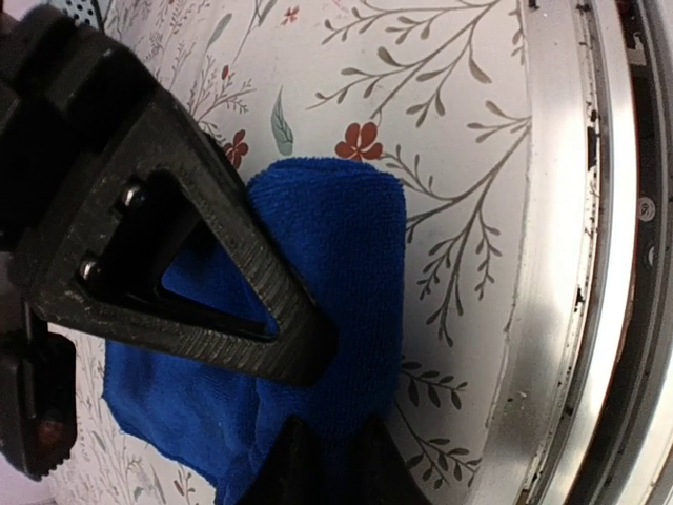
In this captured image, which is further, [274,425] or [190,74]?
[190,74]

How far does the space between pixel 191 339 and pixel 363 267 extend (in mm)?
46

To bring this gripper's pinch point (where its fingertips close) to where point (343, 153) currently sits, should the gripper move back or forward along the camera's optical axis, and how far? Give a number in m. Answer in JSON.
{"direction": "forward", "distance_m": 0.029}

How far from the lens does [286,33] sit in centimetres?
14.2

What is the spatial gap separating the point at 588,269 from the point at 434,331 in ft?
0.175

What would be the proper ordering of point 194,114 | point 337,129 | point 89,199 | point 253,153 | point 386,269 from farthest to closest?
point 194,114, point 253,153, point 337,129, point 386,269, point 89,199

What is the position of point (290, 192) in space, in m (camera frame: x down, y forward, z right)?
(-0.013, 0.083, -0.010)

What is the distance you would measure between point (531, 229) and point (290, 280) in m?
0.067

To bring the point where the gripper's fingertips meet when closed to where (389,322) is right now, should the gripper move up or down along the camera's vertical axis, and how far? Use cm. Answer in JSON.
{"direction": "up", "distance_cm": 3.2}

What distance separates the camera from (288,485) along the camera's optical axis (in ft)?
0.200

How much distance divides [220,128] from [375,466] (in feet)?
0.503

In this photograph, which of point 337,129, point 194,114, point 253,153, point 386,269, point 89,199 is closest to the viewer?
point 89,199

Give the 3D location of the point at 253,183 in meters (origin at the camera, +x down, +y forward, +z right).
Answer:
(-0.016, 0.086, -0.020)

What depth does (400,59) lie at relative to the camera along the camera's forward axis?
4.43 inches

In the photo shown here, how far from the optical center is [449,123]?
4.05 inches

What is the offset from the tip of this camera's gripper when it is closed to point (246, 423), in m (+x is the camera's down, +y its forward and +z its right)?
(0.010, 0.020, -0.031)

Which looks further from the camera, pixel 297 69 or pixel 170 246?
pixel 297 69

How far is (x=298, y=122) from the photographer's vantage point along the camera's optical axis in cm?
13.5

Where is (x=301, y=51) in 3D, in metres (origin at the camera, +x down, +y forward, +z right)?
(-0.083, 0.136, -0.014)

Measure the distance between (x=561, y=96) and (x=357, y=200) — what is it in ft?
0.245

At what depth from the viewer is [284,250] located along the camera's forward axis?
0.281 ft

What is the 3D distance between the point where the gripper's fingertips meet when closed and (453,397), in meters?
0.037

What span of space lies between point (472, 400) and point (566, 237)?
0.056 meters

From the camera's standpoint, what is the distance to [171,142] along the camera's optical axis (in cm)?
7.4

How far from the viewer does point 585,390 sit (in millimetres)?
90

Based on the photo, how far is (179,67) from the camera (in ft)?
0.619

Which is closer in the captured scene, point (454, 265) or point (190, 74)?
point (454, 265)
